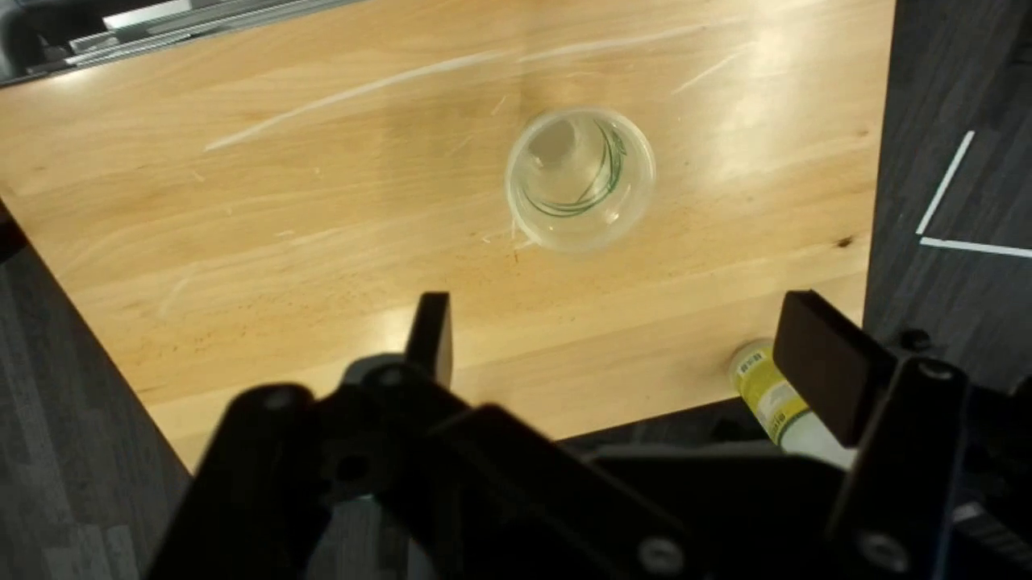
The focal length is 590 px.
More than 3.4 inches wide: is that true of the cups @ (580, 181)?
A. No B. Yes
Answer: B.
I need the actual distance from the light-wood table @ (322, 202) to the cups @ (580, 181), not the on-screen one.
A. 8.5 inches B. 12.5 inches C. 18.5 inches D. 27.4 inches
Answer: A.
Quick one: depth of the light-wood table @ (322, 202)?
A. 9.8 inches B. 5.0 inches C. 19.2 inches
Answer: C.
